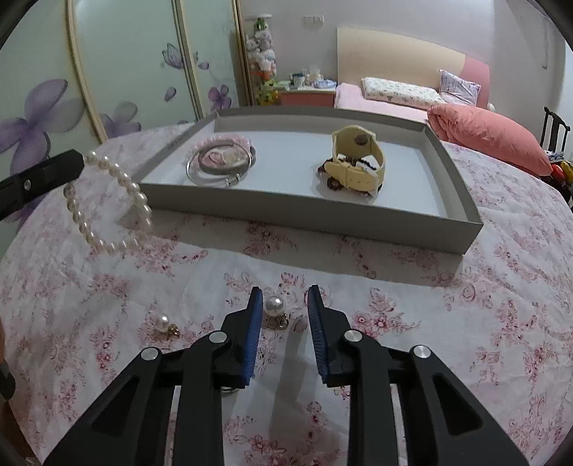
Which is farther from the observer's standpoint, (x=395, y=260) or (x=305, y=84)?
(x=305, y=84)

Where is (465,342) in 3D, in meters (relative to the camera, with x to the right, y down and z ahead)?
(0.114, 0.069, 0.100)

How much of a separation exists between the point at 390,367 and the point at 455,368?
0.08 m

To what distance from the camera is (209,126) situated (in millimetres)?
317

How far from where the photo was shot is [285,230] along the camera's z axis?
176 millimetres

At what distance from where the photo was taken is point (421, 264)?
0.474ft

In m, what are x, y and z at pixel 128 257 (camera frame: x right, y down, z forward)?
(-0.141, 0.022, 0.168)

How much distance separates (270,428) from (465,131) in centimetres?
113.7

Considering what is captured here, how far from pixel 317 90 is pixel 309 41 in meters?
0.57

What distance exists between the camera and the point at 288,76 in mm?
1775

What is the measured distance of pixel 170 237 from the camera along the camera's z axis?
0.18 meters

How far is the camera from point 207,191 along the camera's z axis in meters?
0.17

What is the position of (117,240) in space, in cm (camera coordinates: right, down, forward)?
(-17.1, 0.7, 18.4)

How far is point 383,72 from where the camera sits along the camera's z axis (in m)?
1.46

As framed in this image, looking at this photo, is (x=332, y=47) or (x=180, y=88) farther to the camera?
(x=332, y=47)

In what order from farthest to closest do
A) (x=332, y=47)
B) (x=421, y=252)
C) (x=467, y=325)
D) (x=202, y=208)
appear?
1. (x=332, y=47)
2. (x=202, y=208)
3. (x=421, y=252)
4. (x=467, y=325)

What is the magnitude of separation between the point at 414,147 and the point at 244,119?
25.3 centimetres

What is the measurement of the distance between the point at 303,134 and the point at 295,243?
190 mm

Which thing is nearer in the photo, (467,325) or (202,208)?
(467,325)

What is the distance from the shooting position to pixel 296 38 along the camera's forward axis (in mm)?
1482

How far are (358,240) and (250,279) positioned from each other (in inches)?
3.25

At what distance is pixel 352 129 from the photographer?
210 millimetres

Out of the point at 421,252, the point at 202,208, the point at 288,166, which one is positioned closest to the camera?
the point at 421,252
